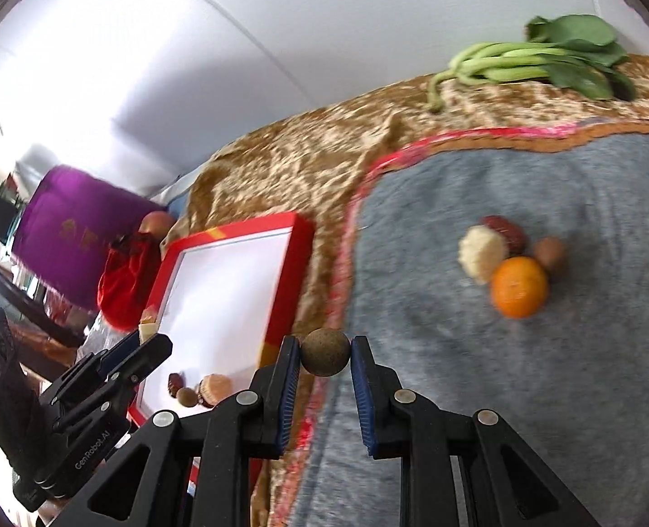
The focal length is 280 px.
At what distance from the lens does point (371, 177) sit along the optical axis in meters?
0.226

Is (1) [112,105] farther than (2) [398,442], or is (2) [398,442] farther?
(1) [112,105]

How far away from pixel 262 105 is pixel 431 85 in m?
0.243

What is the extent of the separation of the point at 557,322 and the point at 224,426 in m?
0.171

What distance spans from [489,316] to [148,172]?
2.572 ft

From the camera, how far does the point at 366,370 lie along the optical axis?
0.091 meters

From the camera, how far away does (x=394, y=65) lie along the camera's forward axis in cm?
25.5

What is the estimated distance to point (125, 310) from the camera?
13.78 inches

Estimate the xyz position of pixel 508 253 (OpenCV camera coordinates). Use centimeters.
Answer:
(10.9, -0.7, 14.0)

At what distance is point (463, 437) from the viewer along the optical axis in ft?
0.194

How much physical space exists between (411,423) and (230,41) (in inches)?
15.83

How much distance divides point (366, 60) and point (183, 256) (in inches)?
14.67

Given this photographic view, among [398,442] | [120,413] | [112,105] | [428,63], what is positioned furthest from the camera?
[112,105]

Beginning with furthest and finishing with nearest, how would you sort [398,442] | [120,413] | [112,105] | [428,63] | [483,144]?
[112,105] > [428,63] > [483,144] > [120,413] > [398,442]

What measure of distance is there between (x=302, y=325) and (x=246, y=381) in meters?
0.074

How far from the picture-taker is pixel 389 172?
0.708ft

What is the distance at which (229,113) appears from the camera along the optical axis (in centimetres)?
38.6

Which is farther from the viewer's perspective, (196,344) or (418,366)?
(196,344)

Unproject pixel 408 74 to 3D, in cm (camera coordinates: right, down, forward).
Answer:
(9.7, -22.1, 25.9)

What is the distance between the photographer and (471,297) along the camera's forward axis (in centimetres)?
15.5

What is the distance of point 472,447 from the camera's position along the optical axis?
2.24 inches

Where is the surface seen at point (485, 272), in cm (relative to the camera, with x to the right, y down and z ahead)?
(9.2, 0.4, 14.0)

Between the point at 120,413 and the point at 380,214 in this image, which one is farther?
the point at 380,214
